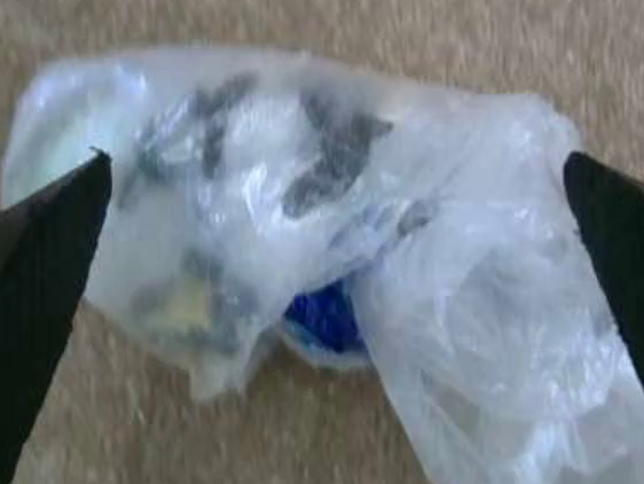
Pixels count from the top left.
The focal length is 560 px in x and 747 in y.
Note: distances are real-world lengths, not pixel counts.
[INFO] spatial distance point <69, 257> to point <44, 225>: 0.4 inches
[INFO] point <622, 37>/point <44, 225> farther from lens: point <622, 37>
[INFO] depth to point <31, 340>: 3.4 inches
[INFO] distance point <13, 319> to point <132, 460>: 3.3 inches
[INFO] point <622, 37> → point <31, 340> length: 9.2 inches
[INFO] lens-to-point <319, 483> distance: 6.5 inches
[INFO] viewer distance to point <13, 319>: 3.2 inches
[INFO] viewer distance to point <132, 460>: 6.2 inches
